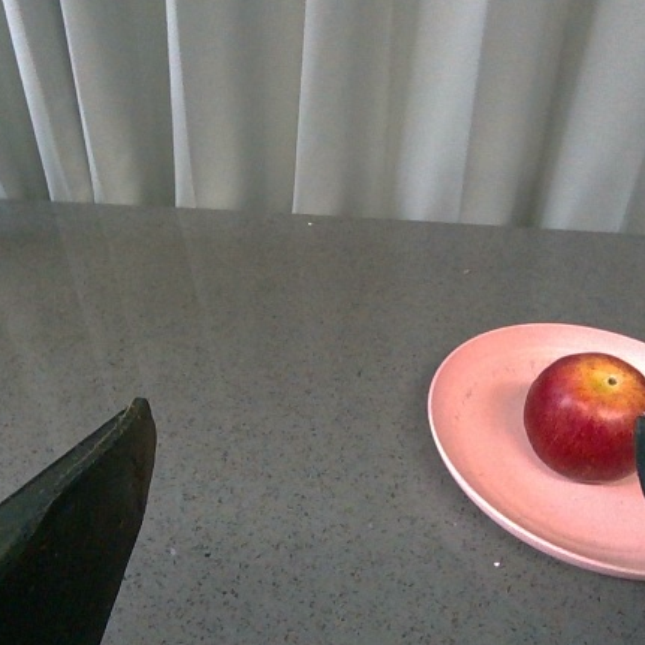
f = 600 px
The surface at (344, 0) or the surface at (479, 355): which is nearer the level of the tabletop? The surface at (479, 355).
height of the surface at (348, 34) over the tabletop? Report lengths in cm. 21.5 cm.
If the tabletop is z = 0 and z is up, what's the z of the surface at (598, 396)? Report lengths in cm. 7.2 cm.
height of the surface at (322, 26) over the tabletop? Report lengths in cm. 22.4 cm.
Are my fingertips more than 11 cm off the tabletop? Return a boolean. True.
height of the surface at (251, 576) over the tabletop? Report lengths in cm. 0.0 cm.
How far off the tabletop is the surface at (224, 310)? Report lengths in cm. 0.0 cm.
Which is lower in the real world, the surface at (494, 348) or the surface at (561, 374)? The surface at (494, 348).
